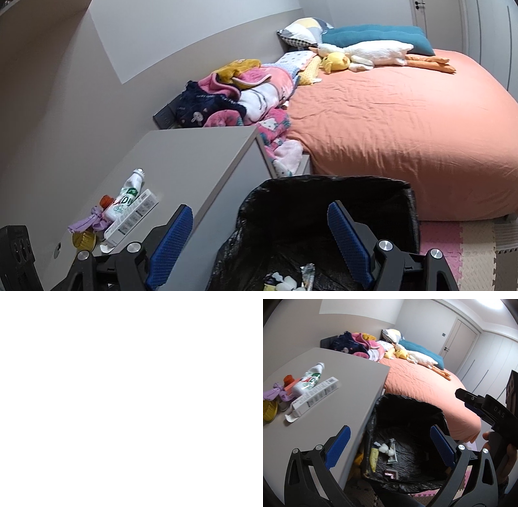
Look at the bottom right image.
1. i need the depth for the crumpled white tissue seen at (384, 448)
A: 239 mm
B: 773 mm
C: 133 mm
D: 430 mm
D
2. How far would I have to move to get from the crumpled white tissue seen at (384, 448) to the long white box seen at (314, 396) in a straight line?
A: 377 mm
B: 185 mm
A
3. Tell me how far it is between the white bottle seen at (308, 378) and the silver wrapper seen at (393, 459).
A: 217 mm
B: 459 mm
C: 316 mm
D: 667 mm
B
